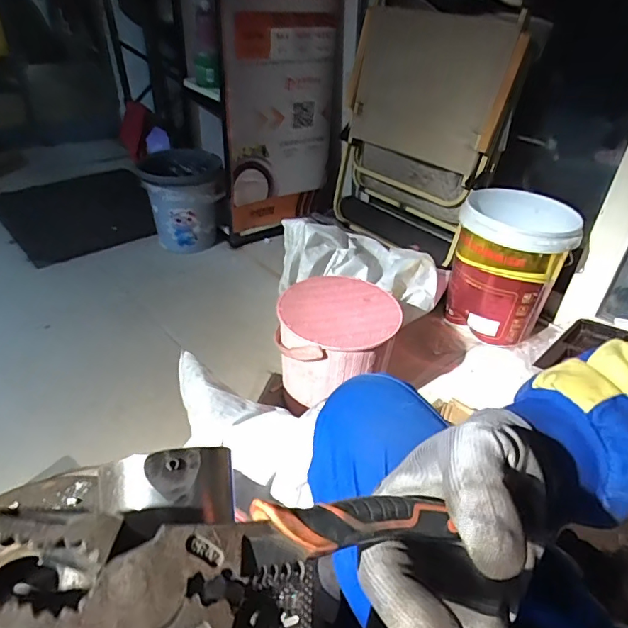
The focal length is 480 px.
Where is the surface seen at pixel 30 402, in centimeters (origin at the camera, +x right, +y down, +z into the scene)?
(-63.5, 19.9, 108.5)

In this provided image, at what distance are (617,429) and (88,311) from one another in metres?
1.31

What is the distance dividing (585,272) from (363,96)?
78.3cm

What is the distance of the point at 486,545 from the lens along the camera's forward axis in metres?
0.17

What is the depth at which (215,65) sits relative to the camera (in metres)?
1.33

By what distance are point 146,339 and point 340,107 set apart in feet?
3.06

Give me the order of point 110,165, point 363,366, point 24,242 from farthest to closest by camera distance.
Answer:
point 110,165, point 24,242, point 363,366

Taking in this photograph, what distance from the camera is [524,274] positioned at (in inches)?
43.79

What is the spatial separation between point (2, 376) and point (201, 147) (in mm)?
924

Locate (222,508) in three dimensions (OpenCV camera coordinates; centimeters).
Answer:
(-3.4, 7.1, 17.7)

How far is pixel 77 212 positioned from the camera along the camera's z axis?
158.2 centimetres

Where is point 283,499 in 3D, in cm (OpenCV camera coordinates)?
(-3.6, 22.4, 58.6)

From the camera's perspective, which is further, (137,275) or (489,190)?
(137,275)

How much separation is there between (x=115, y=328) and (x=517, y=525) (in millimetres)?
1248

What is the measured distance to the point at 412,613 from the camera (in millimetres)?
155

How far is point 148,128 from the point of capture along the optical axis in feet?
5.94

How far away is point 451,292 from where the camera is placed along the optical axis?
4.302ft

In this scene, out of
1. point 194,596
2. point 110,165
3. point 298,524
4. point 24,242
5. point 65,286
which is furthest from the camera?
point 110,165

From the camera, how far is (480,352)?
125.1cm

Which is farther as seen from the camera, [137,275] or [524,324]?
[137,275]

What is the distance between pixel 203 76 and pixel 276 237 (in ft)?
1.83

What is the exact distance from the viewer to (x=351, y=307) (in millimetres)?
1006

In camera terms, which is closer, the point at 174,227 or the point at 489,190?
the point at 489,190
